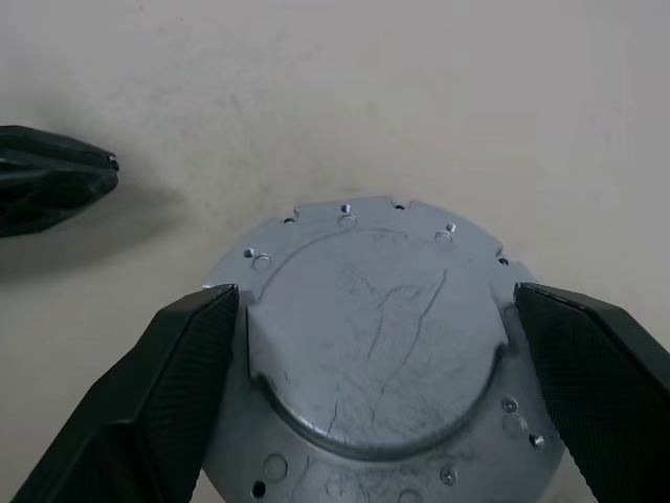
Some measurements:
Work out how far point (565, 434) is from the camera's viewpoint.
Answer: 78 millimetres
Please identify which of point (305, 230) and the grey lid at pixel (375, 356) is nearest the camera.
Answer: the grey lid at pixel (375, 356)
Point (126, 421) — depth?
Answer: 55 millimetres
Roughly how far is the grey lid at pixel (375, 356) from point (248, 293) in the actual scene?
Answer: 34 millimetres
